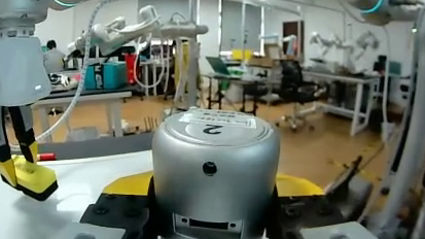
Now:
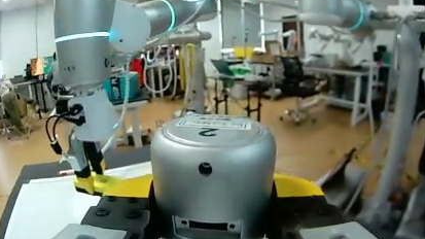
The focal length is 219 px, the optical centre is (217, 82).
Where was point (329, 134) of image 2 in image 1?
[327, 143]
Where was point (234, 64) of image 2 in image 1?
[231, 66]
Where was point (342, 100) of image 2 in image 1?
[341, 109]
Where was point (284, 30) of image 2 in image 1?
[284, 34]
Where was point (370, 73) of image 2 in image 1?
[372, 82]
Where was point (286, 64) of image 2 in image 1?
[285, 69]
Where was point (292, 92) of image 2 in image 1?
[290, 97]
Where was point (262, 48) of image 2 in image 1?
[261, 52]
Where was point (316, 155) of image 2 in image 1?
[313, 164]
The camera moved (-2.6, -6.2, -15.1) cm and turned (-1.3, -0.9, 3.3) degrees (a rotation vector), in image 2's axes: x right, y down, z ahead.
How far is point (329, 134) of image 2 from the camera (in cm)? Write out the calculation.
Match in image 1: (327, 143)
Lens distortion: too large to triangulate
Depth by eye ≈ 235.0 cm
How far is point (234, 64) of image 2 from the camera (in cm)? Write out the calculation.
Match in image 1: (231, 66)
Lens distortion: small
Without the rotation = (231, 66) rotated by (1.3, 0.9, -3.3) degrees = (233, 60)
Parallax in y = 60 − 64 = -4 px, too small to triangulate
Depth by eye ≈ 488.0 cm
